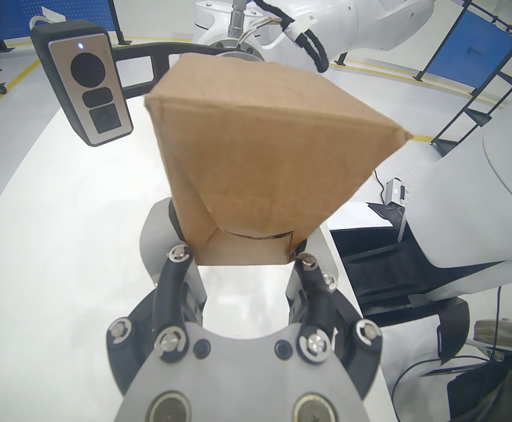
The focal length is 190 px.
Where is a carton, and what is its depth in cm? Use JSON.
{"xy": [260, 160], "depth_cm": 6.0}
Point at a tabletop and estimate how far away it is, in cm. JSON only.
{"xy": [68, 248], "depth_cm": 27.4}
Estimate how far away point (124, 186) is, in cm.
34.9
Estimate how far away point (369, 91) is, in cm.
226.4
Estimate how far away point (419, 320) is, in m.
0.519
